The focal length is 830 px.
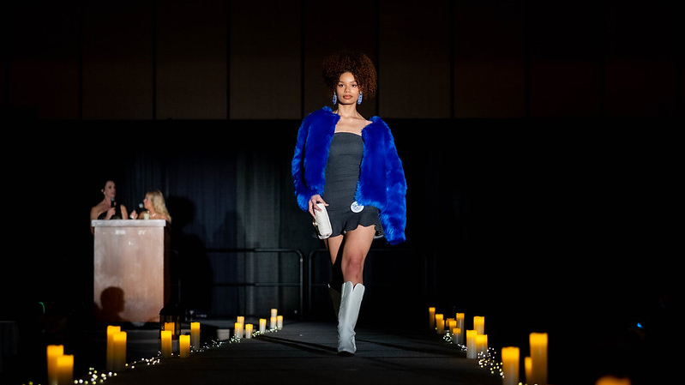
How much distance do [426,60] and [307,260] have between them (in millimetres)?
3259

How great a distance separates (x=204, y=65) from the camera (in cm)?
1184

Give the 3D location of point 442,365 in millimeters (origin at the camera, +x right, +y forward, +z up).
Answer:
(475, 3957, -821)

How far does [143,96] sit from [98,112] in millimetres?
662

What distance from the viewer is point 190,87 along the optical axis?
11.8 metres

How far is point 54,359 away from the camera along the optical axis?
3205 mm

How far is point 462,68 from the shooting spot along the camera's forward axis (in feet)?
38.4

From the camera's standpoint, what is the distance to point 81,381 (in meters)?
3.28

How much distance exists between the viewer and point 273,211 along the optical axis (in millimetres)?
11523

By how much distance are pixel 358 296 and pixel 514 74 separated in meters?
7.91

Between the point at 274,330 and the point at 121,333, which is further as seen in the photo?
the point at 274,330

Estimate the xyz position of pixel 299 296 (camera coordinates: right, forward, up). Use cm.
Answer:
(-58, 1137, -141)

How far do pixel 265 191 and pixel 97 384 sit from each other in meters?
8.18

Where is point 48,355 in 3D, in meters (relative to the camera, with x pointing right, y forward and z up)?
(-1.15, 3.25, -0.63)

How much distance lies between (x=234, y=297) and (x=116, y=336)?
7665mm

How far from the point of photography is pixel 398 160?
4.74 meters

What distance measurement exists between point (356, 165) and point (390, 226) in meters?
0.39

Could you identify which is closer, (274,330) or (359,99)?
(359,99)

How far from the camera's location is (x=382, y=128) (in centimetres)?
473

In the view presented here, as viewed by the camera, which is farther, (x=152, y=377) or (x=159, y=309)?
(x=159, y=309)

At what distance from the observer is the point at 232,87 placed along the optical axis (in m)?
11.8

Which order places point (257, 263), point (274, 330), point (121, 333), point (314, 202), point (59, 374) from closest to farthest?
point (59, 374) < point (121, 333) < point (314, 202) < point (274, 330) < point (257, 263)

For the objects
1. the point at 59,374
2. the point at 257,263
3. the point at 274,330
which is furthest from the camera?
the point at 257,263
